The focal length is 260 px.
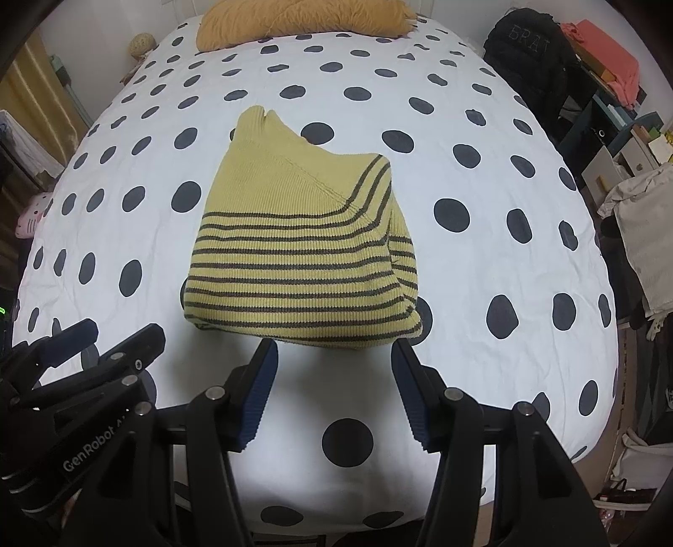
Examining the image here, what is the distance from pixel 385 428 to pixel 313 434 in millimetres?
84

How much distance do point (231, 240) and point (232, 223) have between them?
2.2 centimetres

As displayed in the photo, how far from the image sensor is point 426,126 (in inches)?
16.69

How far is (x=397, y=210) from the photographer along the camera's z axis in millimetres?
318

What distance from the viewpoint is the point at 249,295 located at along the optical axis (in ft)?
0.866

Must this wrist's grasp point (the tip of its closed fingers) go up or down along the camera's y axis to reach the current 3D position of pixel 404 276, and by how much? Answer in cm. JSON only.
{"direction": "up", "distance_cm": 3.8}

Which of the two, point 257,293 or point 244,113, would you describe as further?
point 244,113

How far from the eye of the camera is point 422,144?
0.405 m

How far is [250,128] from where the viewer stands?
0.365 m

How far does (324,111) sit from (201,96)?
0.353m

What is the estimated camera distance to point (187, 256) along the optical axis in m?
0.332

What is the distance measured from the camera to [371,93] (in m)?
0.459

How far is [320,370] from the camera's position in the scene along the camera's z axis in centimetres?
28.3

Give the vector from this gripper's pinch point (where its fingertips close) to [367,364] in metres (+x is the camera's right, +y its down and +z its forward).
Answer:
(0.035, 0.063, 0.156)

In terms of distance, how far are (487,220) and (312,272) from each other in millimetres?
290

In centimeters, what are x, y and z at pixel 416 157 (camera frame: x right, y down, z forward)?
(13.7, -20.4, 39.2)

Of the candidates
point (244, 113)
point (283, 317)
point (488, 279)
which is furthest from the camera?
point (244, 113)

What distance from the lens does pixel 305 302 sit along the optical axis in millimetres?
263

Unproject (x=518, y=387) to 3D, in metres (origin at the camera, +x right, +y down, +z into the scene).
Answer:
(0.249, 0.150, 0.265)

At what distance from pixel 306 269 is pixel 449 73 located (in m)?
0.733

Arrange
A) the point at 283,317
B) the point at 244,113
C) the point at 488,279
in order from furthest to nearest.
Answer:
the point at 244,113 > the point at 488,279 > the point at 283,317

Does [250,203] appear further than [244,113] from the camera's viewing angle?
No

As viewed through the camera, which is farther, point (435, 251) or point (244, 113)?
point (244, 113)

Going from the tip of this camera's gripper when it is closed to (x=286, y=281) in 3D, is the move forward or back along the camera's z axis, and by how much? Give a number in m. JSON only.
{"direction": "forward", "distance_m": 0.137}

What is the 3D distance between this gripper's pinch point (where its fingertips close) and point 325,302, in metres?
0.135

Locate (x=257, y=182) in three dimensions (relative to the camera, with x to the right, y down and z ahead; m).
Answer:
(-0.100, -0.121, 0.304)

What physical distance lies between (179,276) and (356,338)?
259 mm
